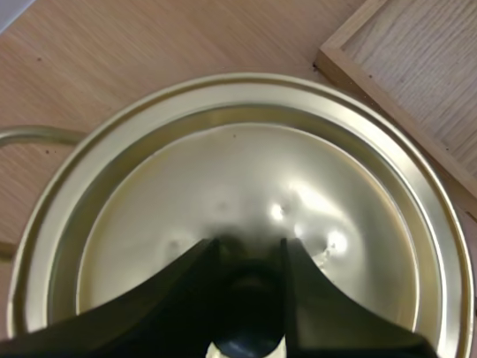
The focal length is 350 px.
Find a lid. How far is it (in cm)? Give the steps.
Location: (256, 160)
Edges: (42, 195), (461, 231)
Apparent span = sqrt((461 - 42)^2 + (231 - 195)^2) = 421 px
True span ≈ 16.1 cm
Depth = focal length * true span / apparent span = 350 * 16.1 / 421 = 13.4 cm
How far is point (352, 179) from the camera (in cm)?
14.2
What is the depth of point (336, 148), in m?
0.142
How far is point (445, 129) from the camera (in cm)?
20.4
